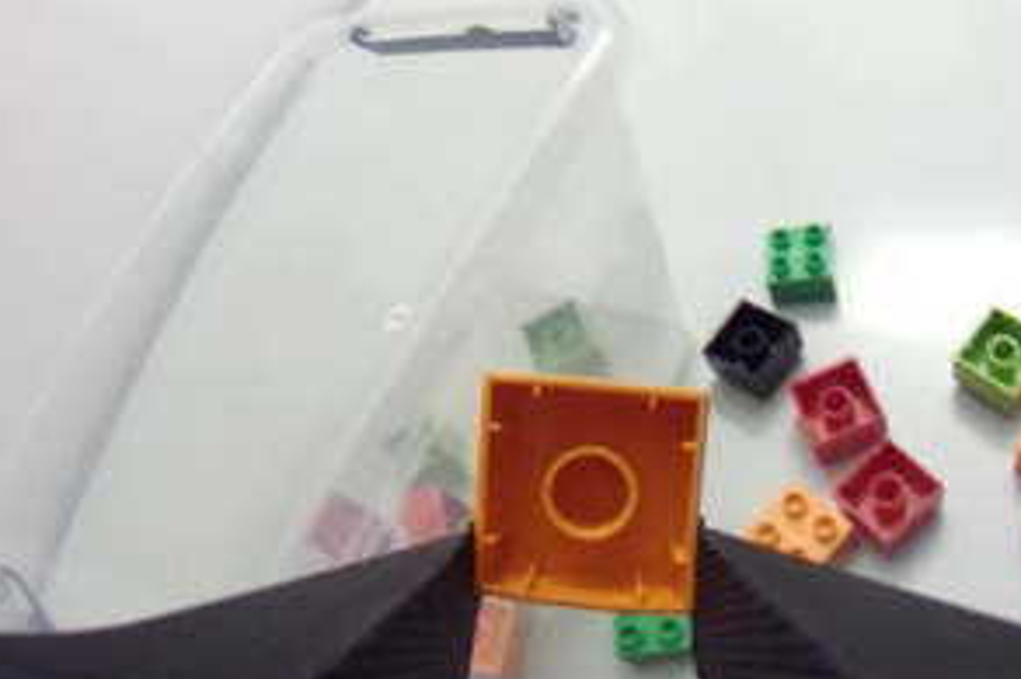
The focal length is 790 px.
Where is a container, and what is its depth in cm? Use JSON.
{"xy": [245, 262], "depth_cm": 33.2}
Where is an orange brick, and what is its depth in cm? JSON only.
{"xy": [587, 492], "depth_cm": 10.7}
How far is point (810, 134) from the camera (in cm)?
41.2
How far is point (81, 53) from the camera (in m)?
0.511
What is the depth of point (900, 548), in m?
0.279
